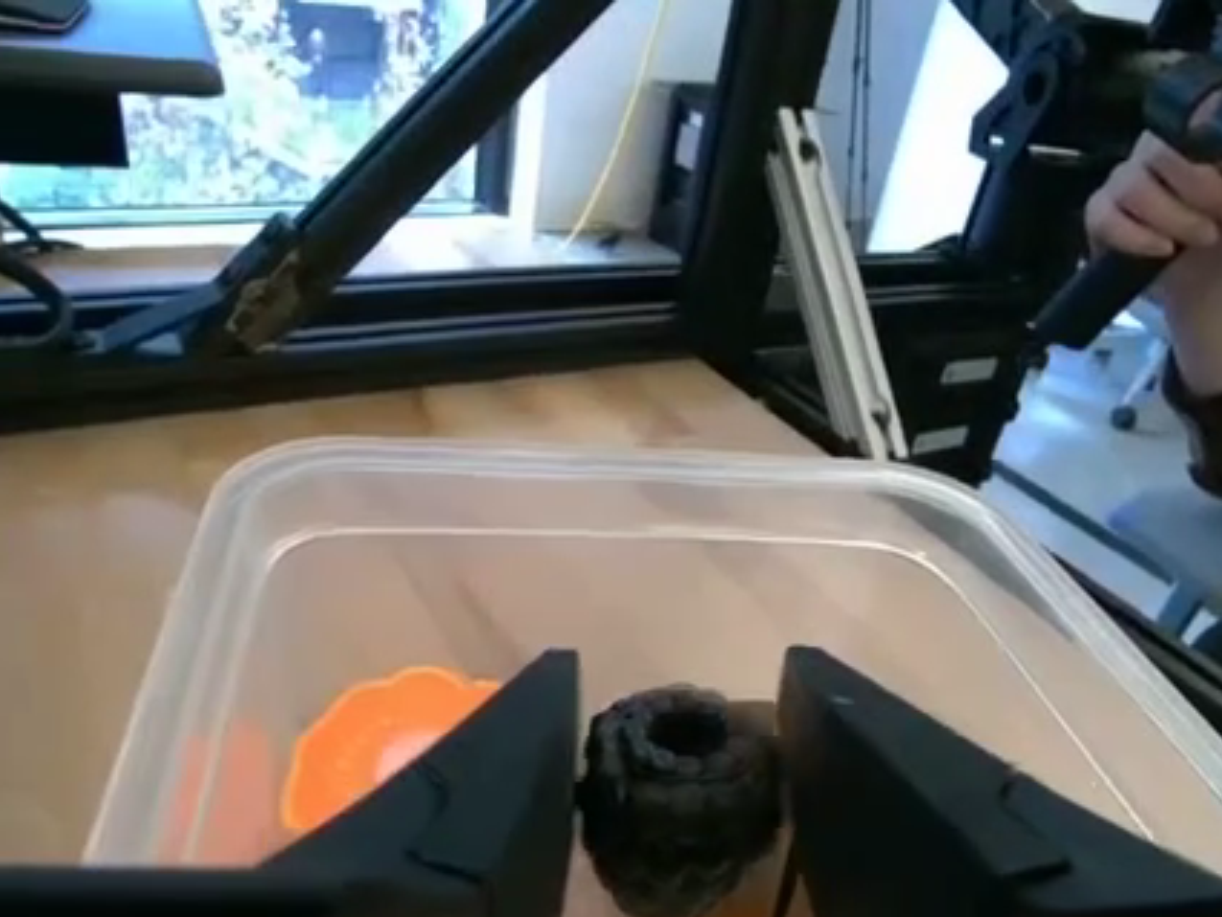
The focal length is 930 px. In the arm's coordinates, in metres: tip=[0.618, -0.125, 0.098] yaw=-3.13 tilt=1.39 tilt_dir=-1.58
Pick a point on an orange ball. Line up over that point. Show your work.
Orange ball: pixel (389, 740)
Spot straight below the gripper: (684, 689)
Gap right in the image ≈ -0.045 m
Gap up in the image ≈ 0.053 m (measured in the arm's xy plane; from this camera angle, the point appears below the landing spot)
Image right, in the arm's axes = (cos(yaw), sin(yaw)) = (cos(-3.13), sin(-3.13)) = (-1.000, -0.012)
Image up, in the arm's axes = (-sin(yaw), cos(yaw)) = (0.012, -1.000)
Move = gap right × image right + gap up × image up = -0.045 × (-1.000, -0.012) + 0.053 × (0.012, -1.000) = (0.046, -0.052) m
New position = tip + move = (0.618, -0.125) + (0.046, -0.052) = (0.664, -0.177) m
Length of the move = √(0.046² + (-0.052)²) = 0.069 m
Already lined up (within 0.02 m)? 0.069 ≥ 0.02, so no
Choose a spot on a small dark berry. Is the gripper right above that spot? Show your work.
Small dark berry: pixel (674, 800)
Spot straight below the gripper: (684, 689)
Gap right in the image ≈ -0.002 m
Gap up in the image ≈ -0.017 m
Image right, in the arm's axes = (cos(yaw), sin(yaw)) = (cos(-3.13), sin(-3.13)) = (-1.000, -0.012)
Image up, in the arm's axes = (-sin(yaw), cos(yaw)) = (0.012, -1.000)
Move = gap right × image right + gap up × image up = -0.002 × (-1.000, -0.012) + (-0.017) × (0.012, -1.000) = (0.002, 0.017) m
New position = tip + move = (0.618, -0.125) + (0.002, 0.017) = (0.620, -0.108) m
Length of the move = √(0.002² + 0.017²) = 0.017 m
Lined up (within 0.02 m)? 0.017 < 0.02, so yes
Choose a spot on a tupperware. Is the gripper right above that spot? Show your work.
Tupperware: pixel (245, 576)
Spot straight below the gripper: (684, 689)
Gap right in the image ≈ -0.069 m
Gap up in the image ≈ 0.051 m
Image right, in the arm's axes = (cos(yaw), sin(yaw)) = (cos(-3.13), sin(-3.13)) = (-1.000, -0.012)
Image up, in the arm's axes = (-sin(yaw), cos(yaw)) = (0.012, -1.000)
Move = gap right × image right + gap up × image up = -0.069 × (-1.000, -0.012) + 0.051 × (0.012, -1.000) = (0.070, -0.050) m
New position = tip + move = (0.618, -0.125) + (0.070, -0.050) = (0.688, -0.175) m
Length of the move = √(0.070² + (-0.050)²) = 0.086 m
Lined up (within 0.02 m)? 0.086 ≥ 0.02, so no
